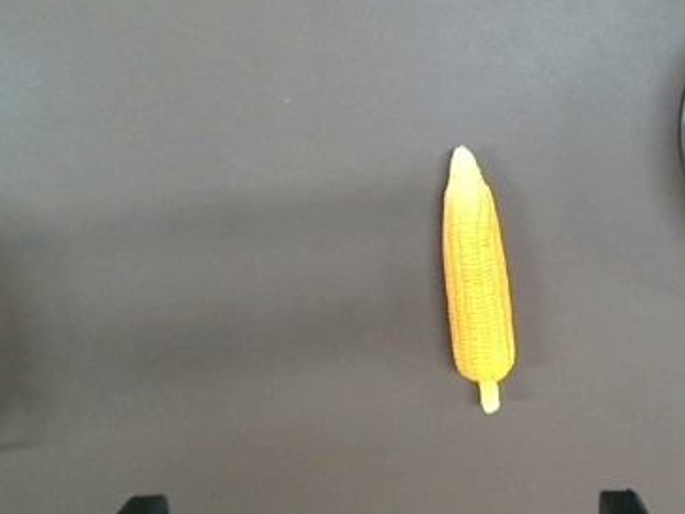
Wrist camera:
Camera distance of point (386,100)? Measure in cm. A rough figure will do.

About 56 cm.

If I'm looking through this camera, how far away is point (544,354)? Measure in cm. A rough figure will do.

About 59 cm.

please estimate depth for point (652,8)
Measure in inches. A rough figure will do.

About 20 in.

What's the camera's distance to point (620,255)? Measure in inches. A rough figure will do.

About 22 in.

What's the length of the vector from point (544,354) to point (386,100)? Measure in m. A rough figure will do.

About 0.24 m.

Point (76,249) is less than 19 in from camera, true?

No.

